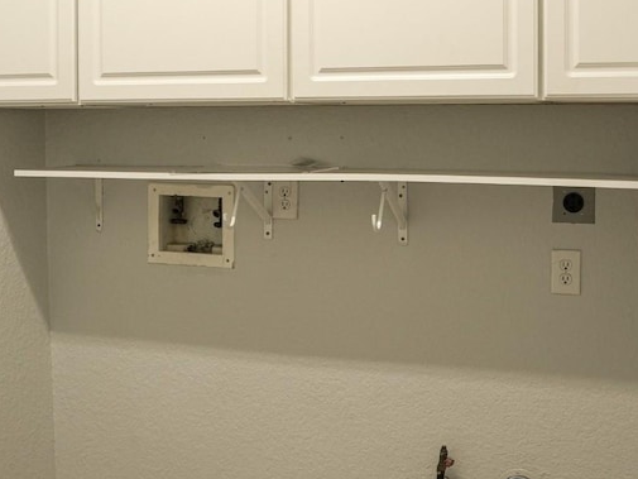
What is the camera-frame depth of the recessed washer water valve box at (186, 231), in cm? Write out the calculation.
Opposite edges: (147, 226), (234, 226)
Actual size across the view ≈ 27.0 cm
Size in the image = 234 - 147 = 87 px
Focal length ≈ 800 px
Distance = focal length * actual size / size in the image = 800 * 27.0 / 87 = 248.3 cm
